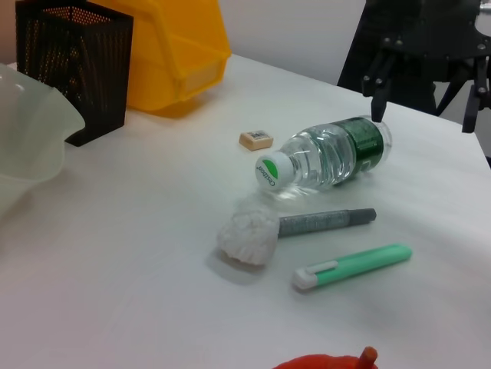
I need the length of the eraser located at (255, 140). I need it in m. 0.037 metres
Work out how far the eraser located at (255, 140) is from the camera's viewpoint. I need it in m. 0.496 metres
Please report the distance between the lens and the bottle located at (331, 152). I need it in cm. 42.7 centimetres
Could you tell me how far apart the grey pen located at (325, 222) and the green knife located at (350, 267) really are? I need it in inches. 2.3 inches
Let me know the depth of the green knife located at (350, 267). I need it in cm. 34.1 centimetres
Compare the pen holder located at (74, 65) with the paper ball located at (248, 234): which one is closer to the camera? The paper ball
